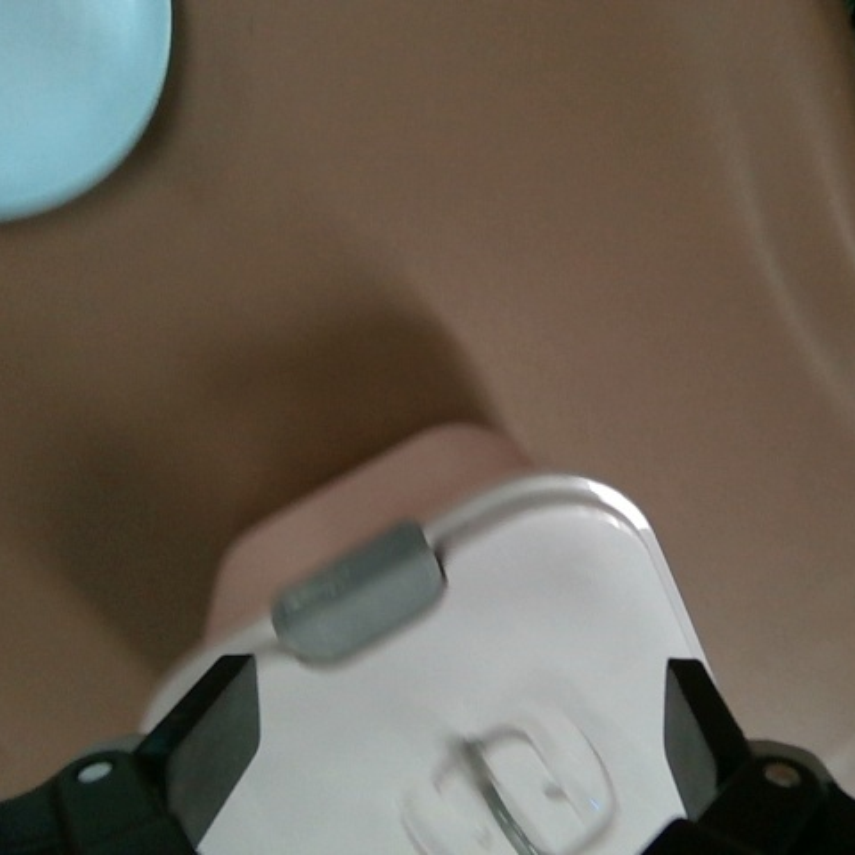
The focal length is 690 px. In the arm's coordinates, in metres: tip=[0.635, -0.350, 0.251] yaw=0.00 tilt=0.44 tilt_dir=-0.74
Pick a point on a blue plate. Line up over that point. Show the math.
Blue plate: at (45, 88)
Where the gripper would land: (334, 389)
Offset right in the image ≈ -0.107 m
Offset up in the image ≈ 0.151 m
Image right, in the arm's axes = (cos(yaw), sin(yaw)) = (cos(0.00), sin(0.00)) = (1.000, 0.000)
Image up, in the arm's axes = (-sin(yaw), cos(yaw)) = (0.000, 1.000)
Move = offset right × image right + offset up × image up = -0.107 × (1.000, 0.000) + 0.151 × (0.000, 1.000) = (-0.107, 0.151) m
Target = tip + move = (0.635, -0.350) + (-0.107, 0.151) = (0.528, -0.199) m
Distance to move = √((-0.107)² + 0.151²) = 0.185 m
Lined up to begin with (within 0.02 m)? 0.185 ≥ 0.02, so no
